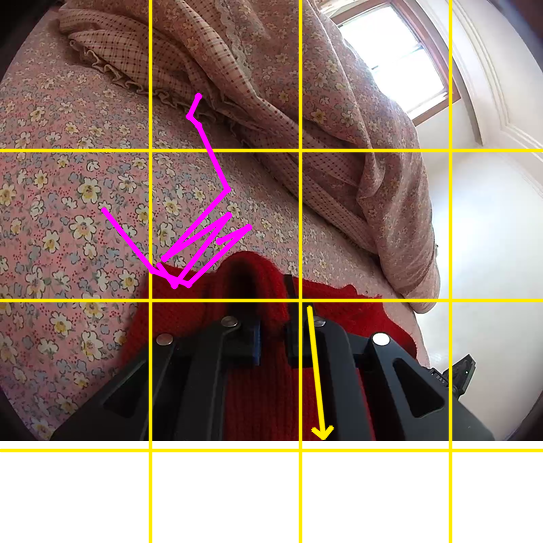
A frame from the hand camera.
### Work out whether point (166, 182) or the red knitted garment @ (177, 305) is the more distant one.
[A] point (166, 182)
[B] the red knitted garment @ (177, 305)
[A] point (166, 182)

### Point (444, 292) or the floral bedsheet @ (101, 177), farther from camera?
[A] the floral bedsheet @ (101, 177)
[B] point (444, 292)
[B] point (444, 292)

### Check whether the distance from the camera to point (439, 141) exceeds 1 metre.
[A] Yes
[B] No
[A] Yes

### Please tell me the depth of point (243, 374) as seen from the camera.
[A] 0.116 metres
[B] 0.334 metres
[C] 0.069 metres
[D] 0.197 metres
[C] 0.069 metres

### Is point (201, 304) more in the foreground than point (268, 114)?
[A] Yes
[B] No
[A] Yes

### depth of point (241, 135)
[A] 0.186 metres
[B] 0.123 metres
[A] 0.186 metres

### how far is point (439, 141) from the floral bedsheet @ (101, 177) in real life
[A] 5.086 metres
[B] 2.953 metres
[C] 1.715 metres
[B] 2.953 metres

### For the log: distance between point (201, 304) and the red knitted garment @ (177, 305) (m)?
0.012 metres

